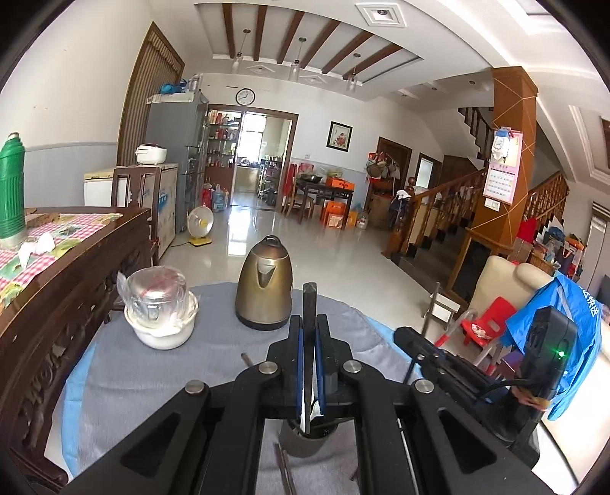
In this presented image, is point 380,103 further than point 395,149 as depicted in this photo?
No

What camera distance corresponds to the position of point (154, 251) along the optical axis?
1.267 meters

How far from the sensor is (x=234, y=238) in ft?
9.003

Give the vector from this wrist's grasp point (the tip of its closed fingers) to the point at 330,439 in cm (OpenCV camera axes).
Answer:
(4.7, 28.2, 19.5)

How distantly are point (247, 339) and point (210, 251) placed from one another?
197.4cm

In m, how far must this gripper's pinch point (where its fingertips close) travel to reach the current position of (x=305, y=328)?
0.020

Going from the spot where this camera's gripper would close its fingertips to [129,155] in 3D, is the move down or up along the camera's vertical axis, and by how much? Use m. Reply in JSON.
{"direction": "up", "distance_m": 1.134}

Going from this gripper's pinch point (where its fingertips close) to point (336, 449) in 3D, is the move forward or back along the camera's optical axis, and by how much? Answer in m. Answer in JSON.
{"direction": "forward", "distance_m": 0.177}

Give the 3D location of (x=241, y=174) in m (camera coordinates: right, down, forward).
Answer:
(-1.235, -1.707, 4.296)

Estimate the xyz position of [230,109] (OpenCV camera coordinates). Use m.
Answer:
(-1.305, -2.695, 3.372)

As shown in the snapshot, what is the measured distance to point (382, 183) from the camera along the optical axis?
4670mm

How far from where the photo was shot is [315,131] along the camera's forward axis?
12.843 feet

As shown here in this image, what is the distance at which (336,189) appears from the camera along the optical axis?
3.879 metres

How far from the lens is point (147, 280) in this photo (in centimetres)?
40.1

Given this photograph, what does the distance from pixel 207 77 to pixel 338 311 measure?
4480 mm

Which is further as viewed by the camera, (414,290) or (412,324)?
(414,290)

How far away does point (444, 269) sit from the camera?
240.4 cm

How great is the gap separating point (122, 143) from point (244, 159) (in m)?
2.752

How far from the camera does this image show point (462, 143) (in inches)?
149.87

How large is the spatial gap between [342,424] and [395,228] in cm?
305.9

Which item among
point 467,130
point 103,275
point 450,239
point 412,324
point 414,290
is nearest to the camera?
point 103,275

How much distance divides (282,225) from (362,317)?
9.813ft

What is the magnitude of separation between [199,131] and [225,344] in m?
2.971

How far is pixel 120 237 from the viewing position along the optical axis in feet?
1.779

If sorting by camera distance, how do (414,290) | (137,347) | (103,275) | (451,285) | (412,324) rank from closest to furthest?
(137,347) < (103,275) < (412,324) < (451,285) < (414,290)

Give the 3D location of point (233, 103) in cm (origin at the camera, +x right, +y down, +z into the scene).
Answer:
(-126.0, -280.8, 333.4)

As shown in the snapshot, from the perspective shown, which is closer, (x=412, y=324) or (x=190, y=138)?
(x=412, y=324)
